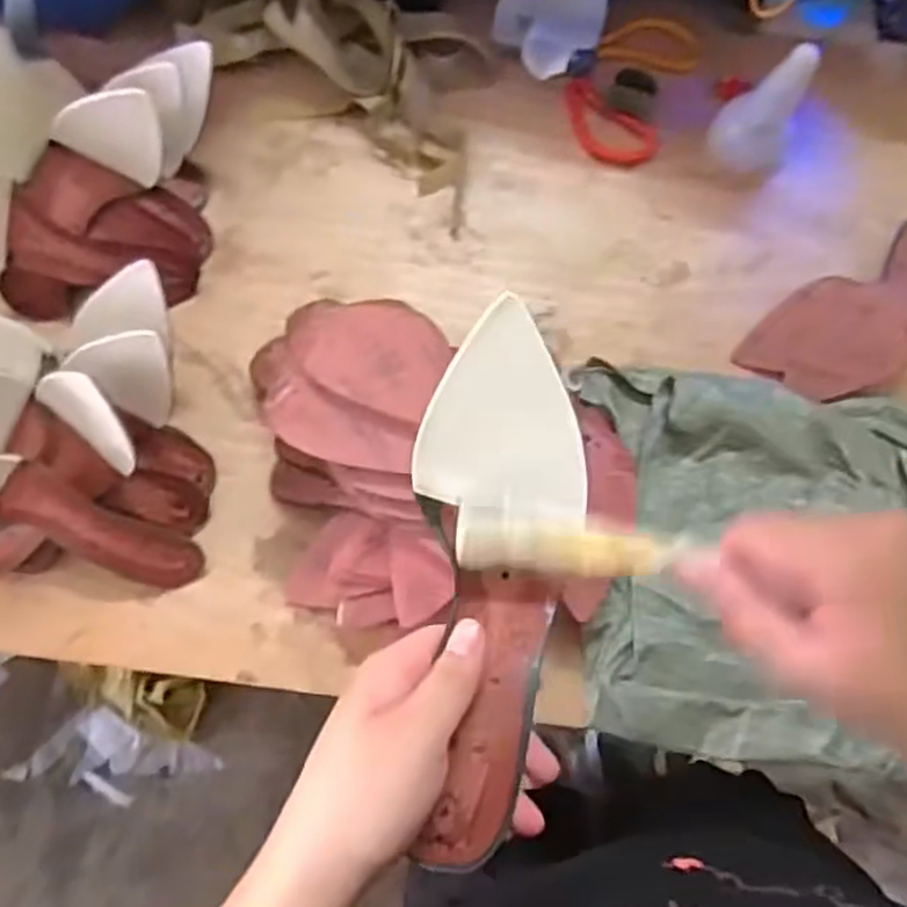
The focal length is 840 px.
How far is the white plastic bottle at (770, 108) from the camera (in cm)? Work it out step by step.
Edge pixels: (799, 43), (747, 174)
Actual size ≈ 11.8 cm
Size in the image = √((799 - 747)² + (174 - 43)²) = 141 px
Distance from the camera = focal length × actual size / size in the image = 840 × 11.8 / 141 = 70.3 cm
